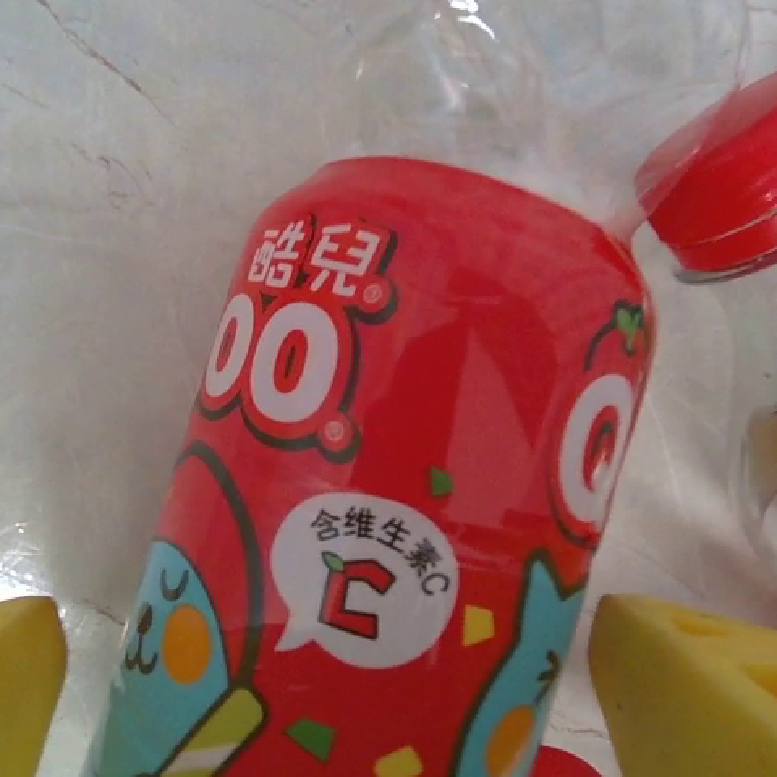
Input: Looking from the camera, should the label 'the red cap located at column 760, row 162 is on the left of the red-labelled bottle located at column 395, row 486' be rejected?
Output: Yes
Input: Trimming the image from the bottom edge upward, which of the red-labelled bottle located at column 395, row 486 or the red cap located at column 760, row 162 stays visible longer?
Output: The red cap
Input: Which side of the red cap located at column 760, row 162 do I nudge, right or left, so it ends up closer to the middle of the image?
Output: Right
